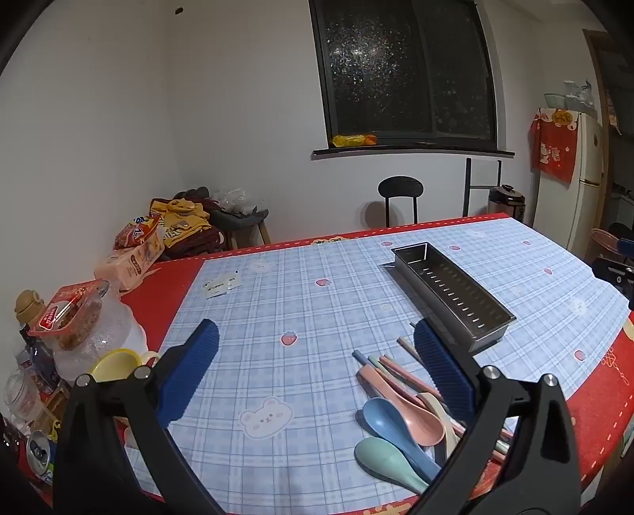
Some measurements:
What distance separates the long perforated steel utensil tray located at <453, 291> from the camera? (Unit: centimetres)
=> 41.2cm
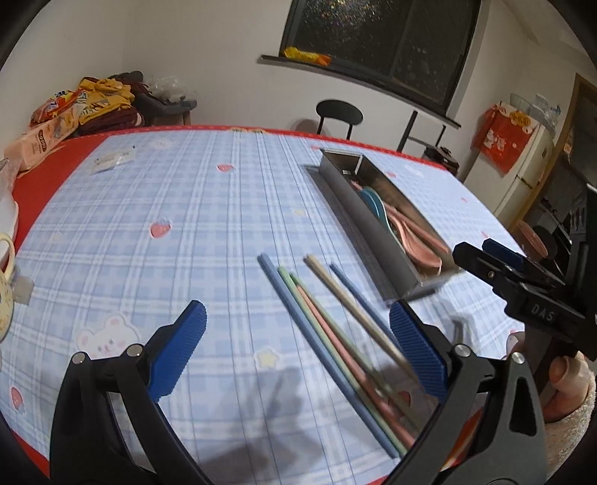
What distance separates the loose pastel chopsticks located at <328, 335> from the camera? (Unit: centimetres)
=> 18.3cm
